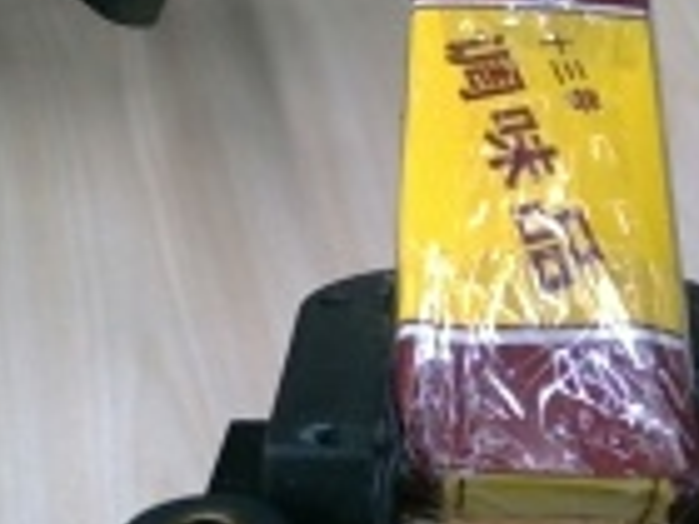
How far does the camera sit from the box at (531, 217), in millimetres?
86 millimetres
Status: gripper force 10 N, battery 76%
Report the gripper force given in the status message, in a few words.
10 N
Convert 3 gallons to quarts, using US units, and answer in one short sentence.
3 US gallons is 12 quarts.
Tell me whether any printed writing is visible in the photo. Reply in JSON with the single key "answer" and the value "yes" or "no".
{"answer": "yes"}
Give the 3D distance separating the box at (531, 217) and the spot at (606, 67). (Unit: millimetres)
17 millimetres
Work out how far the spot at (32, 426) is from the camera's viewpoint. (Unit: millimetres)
312 millimetres
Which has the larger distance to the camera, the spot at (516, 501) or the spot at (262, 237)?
the spot at (262, 237)
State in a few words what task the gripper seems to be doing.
Holding a packaged seasoning box
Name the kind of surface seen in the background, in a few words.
Light wood-grain surface
